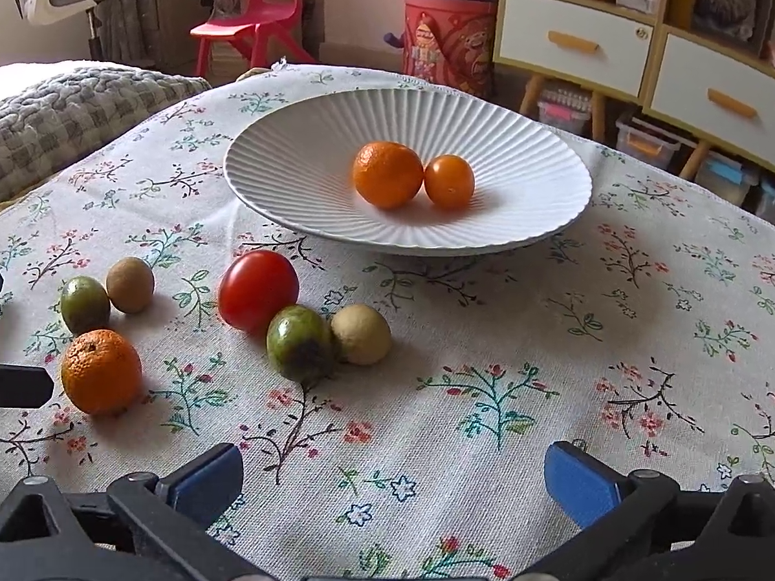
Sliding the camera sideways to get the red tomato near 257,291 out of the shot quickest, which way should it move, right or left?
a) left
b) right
b)
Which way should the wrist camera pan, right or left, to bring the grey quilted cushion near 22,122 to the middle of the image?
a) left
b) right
a)
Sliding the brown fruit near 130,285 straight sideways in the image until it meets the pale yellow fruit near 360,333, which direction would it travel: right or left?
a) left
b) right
b)
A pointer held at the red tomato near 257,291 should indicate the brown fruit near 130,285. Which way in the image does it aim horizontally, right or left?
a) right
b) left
b)
